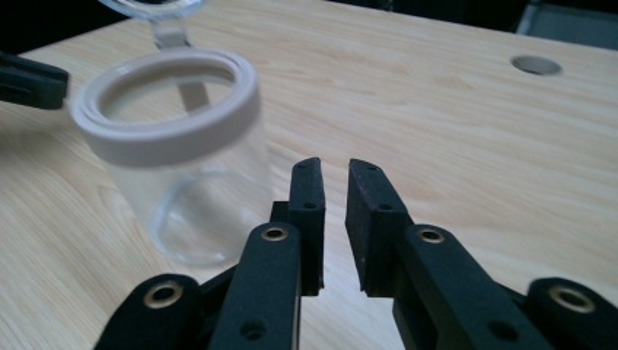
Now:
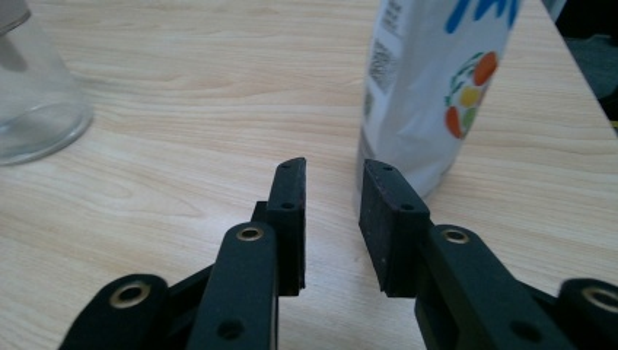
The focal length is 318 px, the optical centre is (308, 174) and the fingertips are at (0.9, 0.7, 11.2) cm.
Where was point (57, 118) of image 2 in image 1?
[241, 207]
